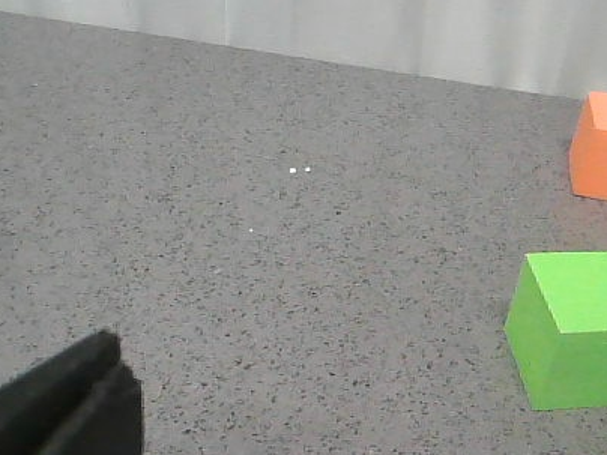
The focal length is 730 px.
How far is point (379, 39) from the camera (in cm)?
68.3
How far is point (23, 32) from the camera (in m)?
0.676
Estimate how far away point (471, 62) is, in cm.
68.7
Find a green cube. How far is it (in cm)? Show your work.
Position in the image: (576, 301)
Endpoints: (578, 253), (578, 406)
Apparent span = 406 - 253 = 153 px
Real span ≈ 8.4 cm
Distance from the camera = focal length * real span / apparent span = 730 * 8.4 / 153 = 40.1 cm
